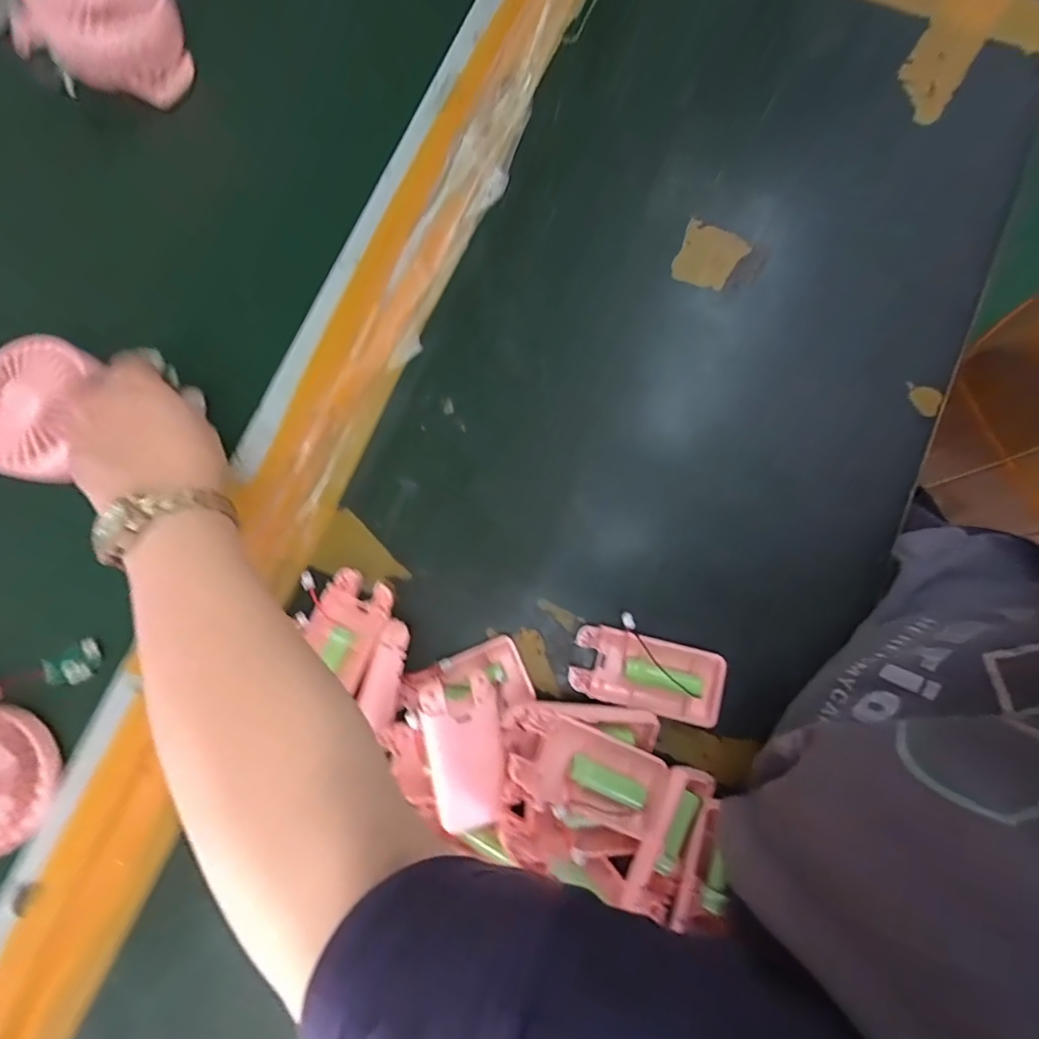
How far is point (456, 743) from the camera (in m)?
0.30
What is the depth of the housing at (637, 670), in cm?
34.8
